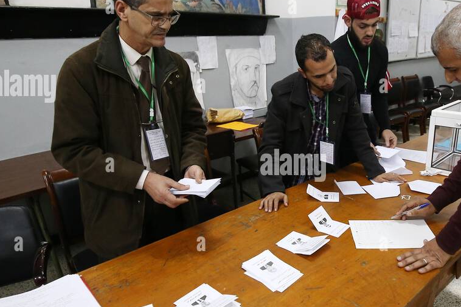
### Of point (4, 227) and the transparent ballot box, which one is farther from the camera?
the transparent ballot box

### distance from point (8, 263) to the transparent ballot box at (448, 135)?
6.2 ft

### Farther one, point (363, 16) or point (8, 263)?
point (363, 16)

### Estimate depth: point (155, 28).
4.6 ft

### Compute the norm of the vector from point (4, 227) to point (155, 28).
3.2 ft

